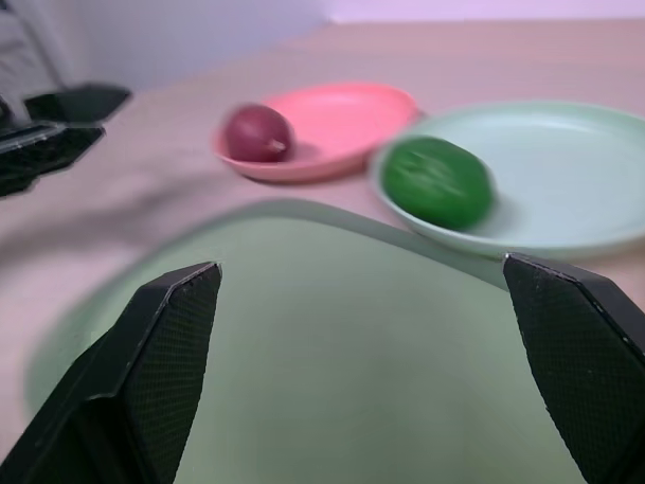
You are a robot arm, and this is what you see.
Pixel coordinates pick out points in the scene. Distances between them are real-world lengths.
distance from pixel 407,271 to pixel 351,164: 4.9 inches
pixel 407,271 depth: 9.3 inches
pixel 149,196 to pixel 164,309 straight line: 13.6 inches
pixel 149,196 camera distance: 15.1 inches
